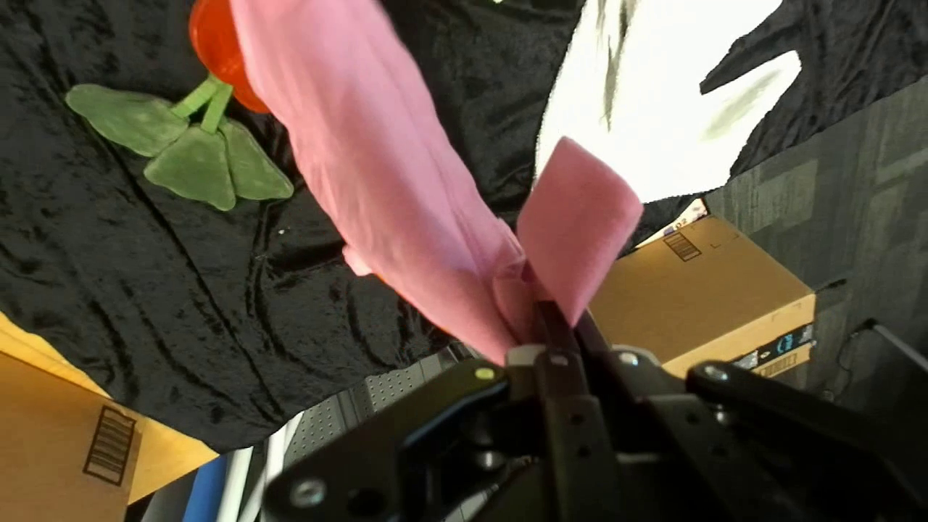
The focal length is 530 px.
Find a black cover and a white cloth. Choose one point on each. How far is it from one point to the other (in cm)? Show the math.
Black cover: at (204, 305), depth ~ 49.6 cm
White cloth: at (668, 133), depth ~ 48.7 cm
Difference across the image ~ 45.7 cm
Depth difference = 49.6 - 48.7 = 0.9 cm
Distance = sqrt(difference across the image**2 + depth difference**2) = sqrt(45.7**2 + 0.9**2) = 45.7 cm
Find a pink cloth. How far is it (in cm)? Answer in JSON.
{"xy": [430, 254], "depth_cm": 18.3}
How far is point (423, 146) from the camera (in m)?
0.186
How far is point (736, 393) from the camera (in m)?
0.113
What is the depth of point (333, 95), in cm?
18.0
